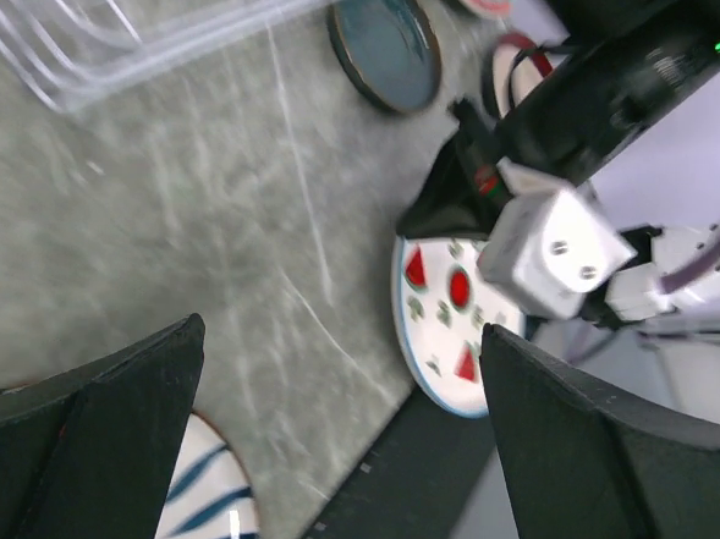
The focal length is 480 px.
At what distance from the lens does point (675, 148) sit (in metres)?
0.643

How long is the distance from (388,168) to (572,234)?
0.833 feet

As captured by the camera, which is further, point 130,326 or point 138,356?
point 130,326

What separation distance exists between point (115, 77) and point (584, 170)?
265 mm

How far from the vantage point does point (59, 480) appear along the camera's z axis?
0.258 feet

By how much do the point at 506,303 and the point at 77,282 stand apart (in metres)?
0.382

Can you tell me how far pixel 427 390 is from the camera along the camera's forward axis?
359 millimetres

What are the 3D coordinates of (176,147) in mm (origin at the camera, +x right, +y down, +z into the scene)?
(-112, -75, 293)

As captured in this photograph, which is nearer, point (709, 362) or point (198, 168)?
point (198, 168)

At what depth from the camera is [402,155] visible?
0.439 m

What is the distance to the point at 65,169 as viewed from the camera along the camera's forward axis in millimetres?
249

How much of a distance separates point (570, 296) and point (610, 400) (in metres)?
0.114

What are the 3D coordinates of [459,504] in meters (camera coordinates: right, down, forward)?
(0.086, 0.204, 0.411)

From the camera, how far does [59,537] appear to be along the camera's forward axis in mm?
79

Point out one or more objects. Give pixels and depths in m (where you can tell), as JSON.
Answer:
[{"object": "blue striped plate", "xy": [215, 510], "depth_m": 0.263}, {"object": "grey counter", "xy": [191, 223], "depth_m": 0.291}, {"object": "dark teal plate", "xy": [386, 44], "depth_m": 0.441}, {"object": "watermelon plate", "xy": [441, 314], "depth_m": 0.408}, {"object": "white wire rack", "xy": [128, 51]}]

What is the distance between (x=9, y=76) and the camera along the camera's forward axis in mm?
238

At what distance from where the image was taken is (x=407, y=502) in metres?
0.371
